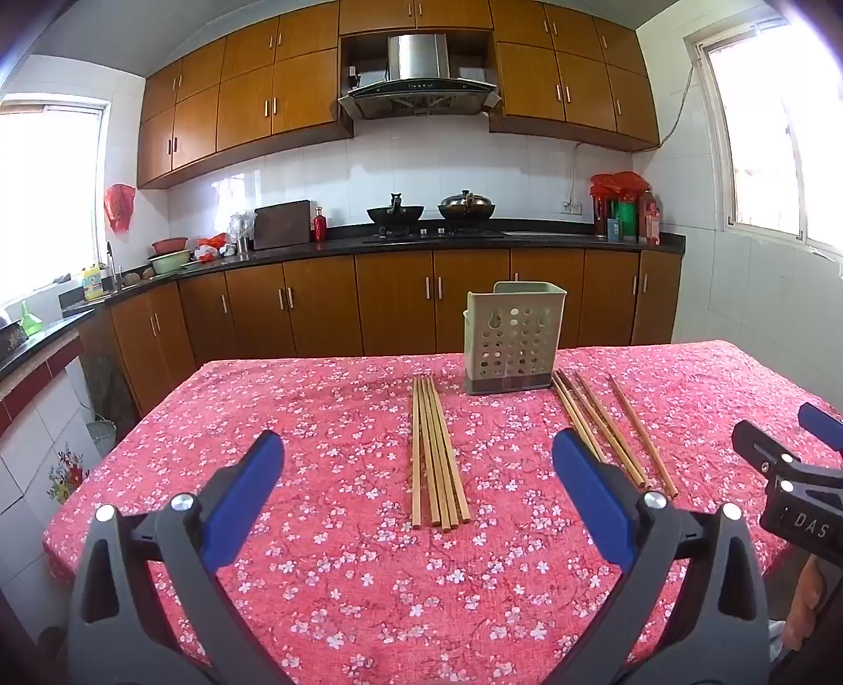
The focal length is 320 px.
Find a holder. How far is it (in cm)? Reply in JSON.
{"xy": [514, 343], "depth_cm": 41.2}
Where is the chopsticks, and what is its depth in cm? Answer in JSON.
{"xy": [438, 453], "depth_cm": 31.8}
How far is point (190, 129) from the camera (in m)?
1.35
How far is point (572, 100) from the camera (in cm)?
132.7
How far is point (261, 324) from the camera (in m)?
1.61
